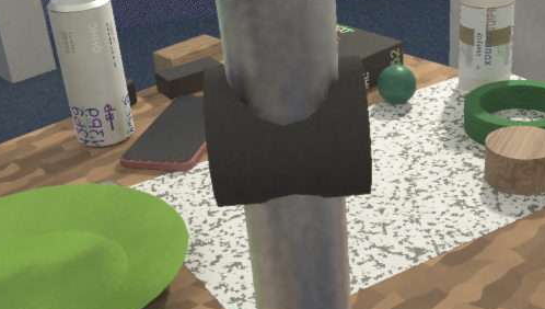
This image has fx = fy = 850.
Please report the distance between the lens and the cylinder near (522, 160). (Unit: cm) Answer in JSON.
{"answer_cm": 63.0}
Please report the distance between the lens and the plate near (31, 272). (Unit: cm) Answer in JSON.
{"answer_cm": 60.5}
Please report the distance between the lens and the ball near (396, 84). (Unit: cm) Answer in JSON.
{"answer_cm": 78.8}
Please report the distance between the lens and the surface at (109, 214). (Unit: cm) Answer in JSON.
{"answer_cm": 65.4}
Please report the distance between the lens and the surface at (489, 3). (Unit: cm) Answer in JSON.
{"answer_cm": 77.6}
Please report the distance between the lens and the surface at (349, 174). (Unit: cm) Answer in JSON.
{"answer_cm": 32.6}
